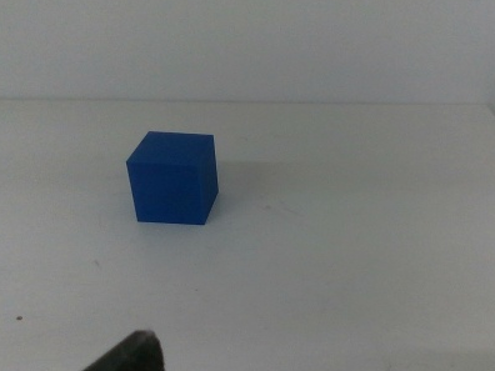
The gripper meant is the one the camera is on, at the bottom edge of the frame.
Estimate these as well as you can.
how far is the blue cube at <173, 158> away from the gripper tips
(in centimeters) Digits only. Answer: 31.2
